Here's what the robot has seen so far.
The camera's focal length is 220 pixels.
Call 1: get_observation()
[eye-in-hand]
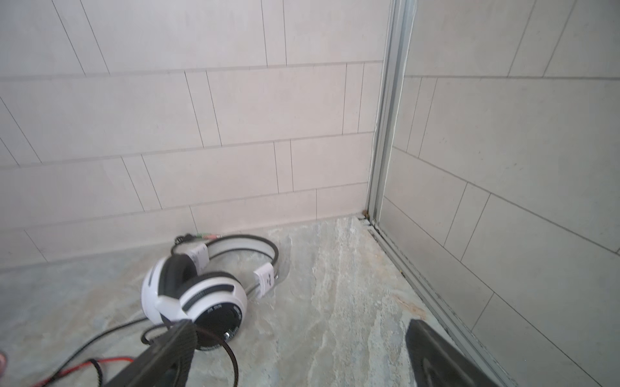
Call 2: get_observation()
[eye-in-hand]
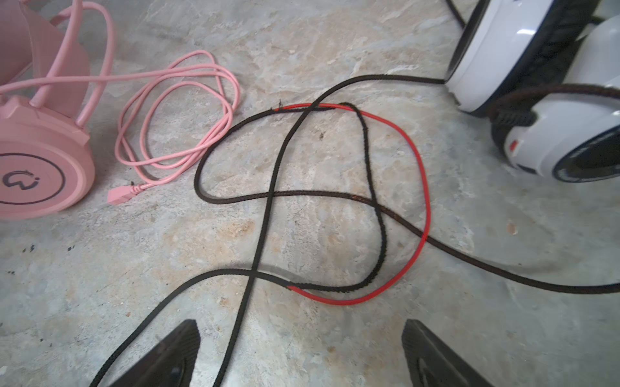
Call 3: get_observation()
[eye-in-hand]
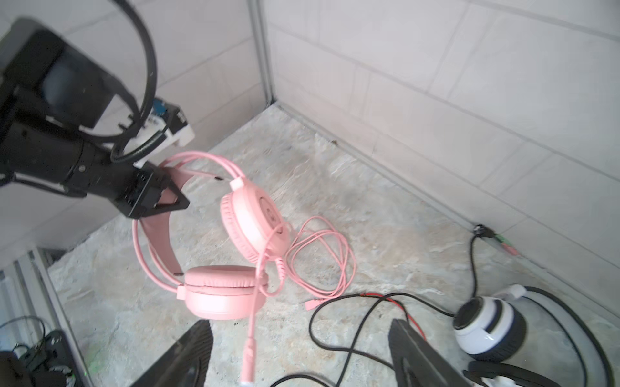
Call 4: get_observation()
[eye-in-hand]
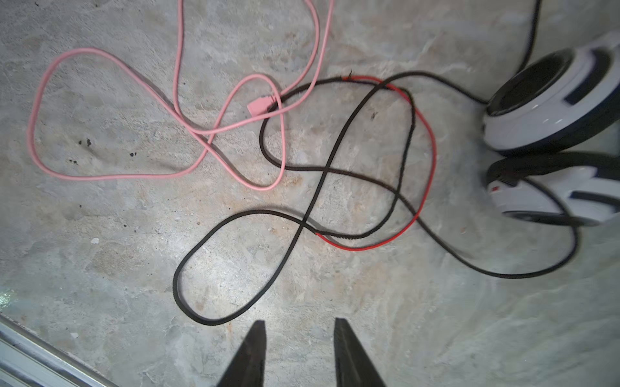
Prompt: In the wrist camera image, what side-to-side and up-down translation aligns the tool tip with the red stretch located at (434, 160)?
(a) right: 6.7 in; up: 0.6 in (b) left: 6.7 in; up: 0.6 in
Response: (a)

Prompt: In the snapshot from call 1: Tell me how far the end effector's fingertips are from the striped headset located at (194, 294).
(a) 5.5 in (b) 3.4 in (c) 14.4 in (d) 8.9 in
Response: (d)

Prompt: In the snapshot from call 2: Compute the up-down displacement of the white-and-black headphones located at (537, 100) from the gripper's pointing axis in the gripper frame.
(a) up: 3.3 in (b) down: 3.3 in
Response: (a)

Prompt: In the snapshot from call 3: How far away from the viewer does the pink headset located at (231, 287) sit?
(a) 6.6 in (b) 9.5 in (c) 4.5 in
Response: (b)

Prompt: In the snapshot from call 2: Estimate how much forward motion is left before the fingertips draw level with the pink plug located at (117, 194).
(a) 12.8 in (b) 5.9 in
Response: (b)

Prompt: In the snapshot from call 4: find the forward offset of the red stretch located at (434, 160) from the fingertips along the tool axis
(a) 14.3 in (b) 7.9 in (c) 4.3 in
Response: (b)

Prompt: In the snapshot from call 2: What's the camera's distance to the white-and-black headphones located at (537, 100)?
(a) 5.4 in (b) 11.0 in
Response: (a)

